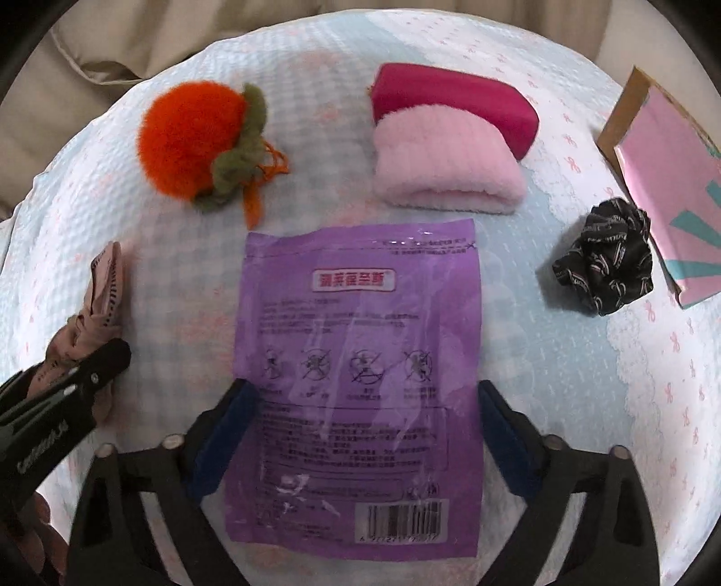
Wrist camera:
Q: What's the range from the camera to the purple packet at pixel [361, 375]?
a: 0.192m
b: 0.035m
c: 0.108m
d: 0.061m
A: c: 0.108m
Q: Give me the depth of the orange pompom at pixel [189, 135].
a: 0.097m
b: 0.060m
c: 0.155m
d: 0.037m
A: a: 0.097m
Q: The orange pompom at pixel [189, 135] is how far from the checked blue-and-pink cloth at pixel [563, 360]?
a: 0.987m
b: 0.457m
c: 0.211m
A: c: 0.211m
Q: The surface at [219, 426] nearer to the lens than the surface at [487, 364]?
a: No
b: Yes
A: b: Yes
Q: Depth to the checked blue-and-pink cloth at pixel [563, 360], please.
a: 0.549m
b: 0.317m
c: 0.105m
d: 0.183m
A: c: 0.105m
Q: camera to the surface at [470, 377] distance pls
a: 0.053m
b: 0.027m
c: 0.106m
A: c: 0.106m
Q: What distance is the surface at [275, 432] from the camera at?
a: 0.049m
b: 0.023m
c: 0.104m
A: c: 0.104m
Q: What is the depth value of the surface at [309, 383]?
a: 0.061m
b: 0.108m
A: b: 0.108m
